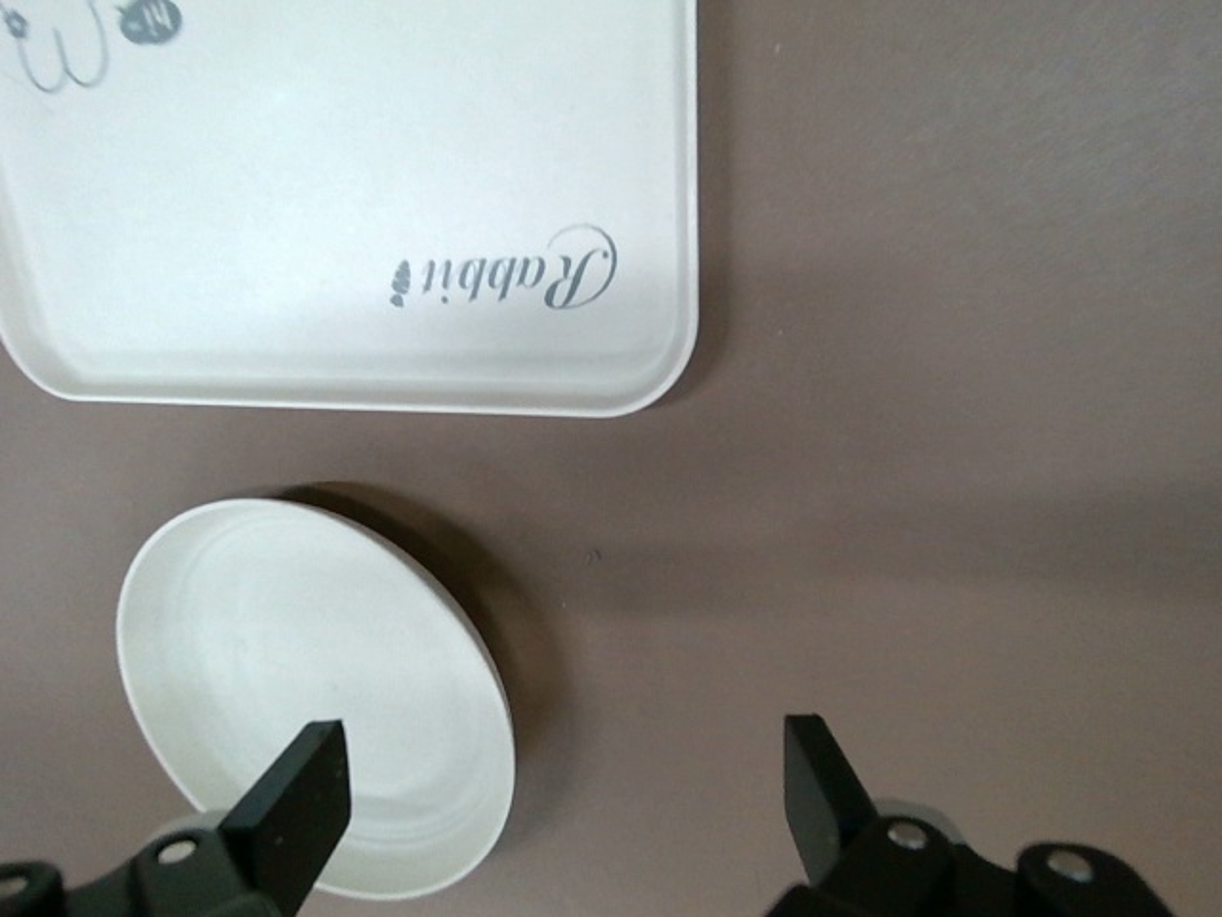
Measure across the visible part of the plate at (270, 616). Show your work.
Real size ≈ 19.7 cm
Edge pixels: (128, 572), (506, 810)
Size in pixels = √((506 − 128)² + (810 − 572)²) = 447 px
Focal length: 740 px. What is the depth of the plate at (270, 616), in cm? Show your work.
Depth = focal length × real size / size in pixels = 740 × 19.7 / 447 = 32.6 cm
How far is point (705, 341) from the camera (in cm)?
24.6
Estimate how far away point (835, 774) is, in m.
0.122
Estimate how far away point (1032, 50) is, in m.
0.197
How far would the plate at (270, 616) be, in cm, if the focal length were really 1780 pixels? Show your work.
Depth = focal length × real size / size in pixels = 1780 × 19.7 / 447 = 78.4 cm
